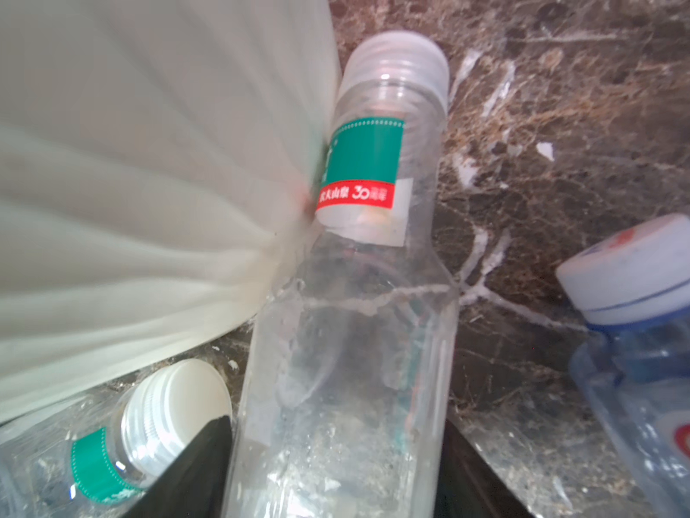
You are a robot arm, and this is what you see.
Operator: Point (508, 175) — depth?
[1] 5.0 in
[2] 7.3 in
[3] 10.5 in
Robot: [1] 5.0 in
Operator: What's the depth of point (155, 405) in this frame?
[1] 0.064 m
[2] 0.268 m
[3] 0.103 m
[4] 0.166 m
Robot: [3] 0.103 m
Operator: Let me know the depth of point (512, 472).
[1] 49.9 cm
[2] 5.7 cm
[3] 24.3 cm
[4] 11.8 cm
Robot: [4] 11.8 cm
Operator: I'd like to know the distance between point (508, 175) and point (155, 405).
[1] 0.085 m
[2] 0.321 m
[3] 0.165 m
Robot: [3] 0.165 m
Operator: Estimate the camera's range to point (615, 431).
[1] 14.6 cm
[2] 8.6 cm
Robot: [2] 8.6 cm
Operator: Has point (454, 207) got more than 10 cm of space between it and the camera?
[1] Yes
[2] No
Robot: [1] Yes
